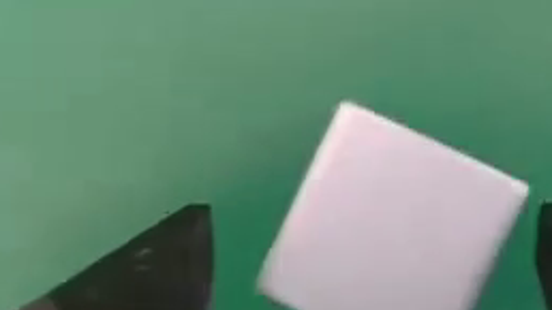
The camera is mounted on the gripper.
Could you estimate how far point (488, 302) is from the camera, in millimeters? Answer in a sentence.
Along the camera's viewing axis, point (488, 302) is 127 millimeters out.
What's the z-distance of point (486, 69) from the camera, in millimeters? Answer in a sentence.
Point (486, 69) appears at a camera distance of 125 millimeters.
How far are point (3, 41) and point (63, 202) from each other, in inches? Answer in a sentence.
The direct distance between point (3, 41) and point (63, 202) works out to 1.3 inches.
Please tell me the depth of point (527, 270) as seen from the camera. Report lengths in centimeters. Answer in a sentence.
The distance from the camera to point (527, 270) is 12.6 centimeters.
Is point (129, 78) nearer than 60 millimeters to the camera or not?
No
